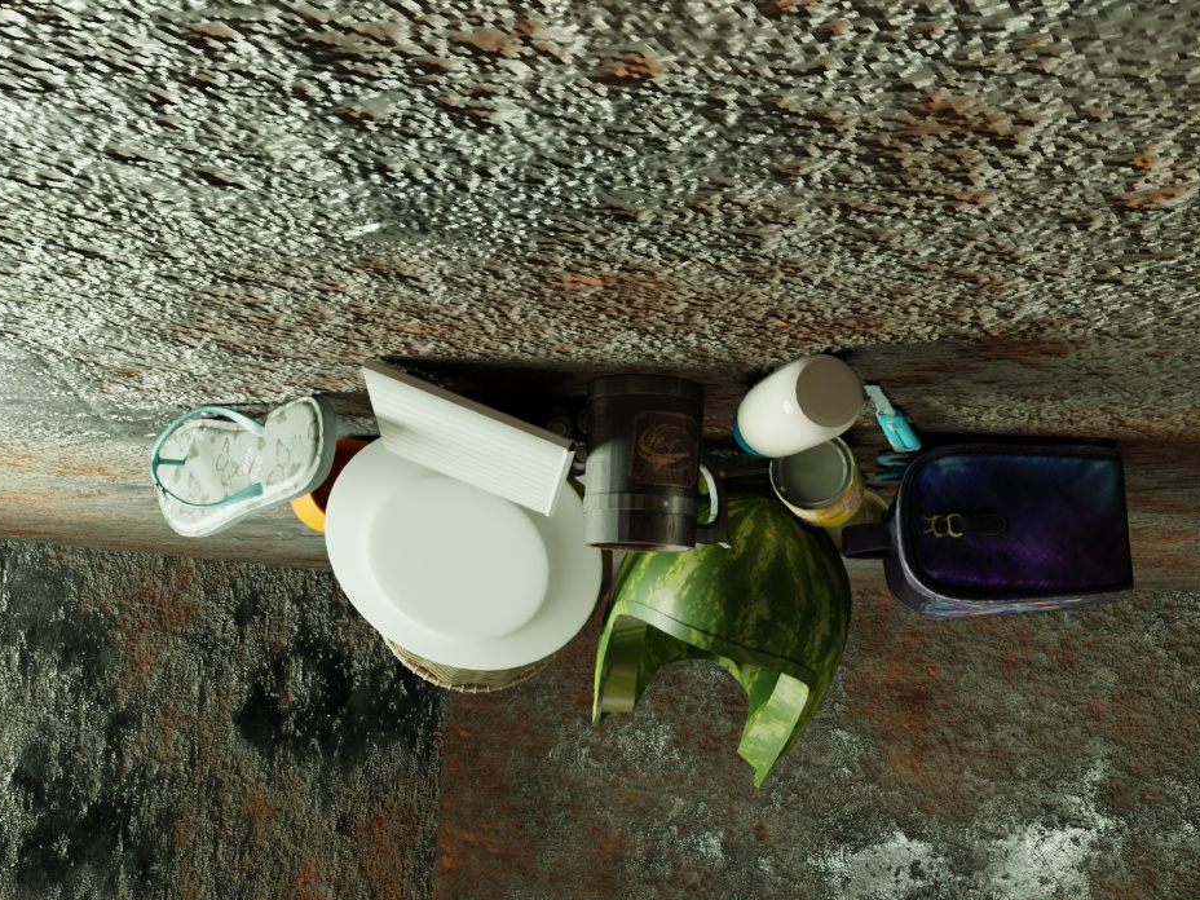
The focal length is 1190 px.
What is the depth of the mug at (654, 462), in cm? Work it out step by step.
Endpoints: (654, 375), (654, 550)
True size: about 11.8 cm
Size in the image = 550 - 375 = 175 px
Depth = focal length * true size / size in the image = 1190 * 11.8 / 175 = 80.2 cm
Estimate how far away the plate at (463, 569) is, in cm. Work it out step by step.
Endpoints: (327, 555), (602, 555)
True size: about 23.3 cm
Size in the image = 602 - 327 = 275 px
Depth = focal length * true size / size in the image = 1190 * 23.3 / 275 = 100.8 cm
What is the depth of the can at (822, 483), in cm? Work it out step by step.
Endpoints: (778, 498), (859, 470)
True size: about 6.9 cm
Size in the image = sqrt((859 - 778)^2 + (498 - 470)^2) = 86 px
Depth = focal length * true size / size in the image = 1190 * 6.9 / 86 = 95.5 cm
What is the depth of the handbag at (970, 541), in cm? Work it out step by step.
Endpoints: (843, 535), (1128, 522)
True size: about 23.9 cm
Size in the image = sqrt((1128 - 843)^2 + (535 - 522)^2) = 285 px
Depth = focal length * true size / size in the image = 1190 * 23.9 / 285 = 99.8 cm
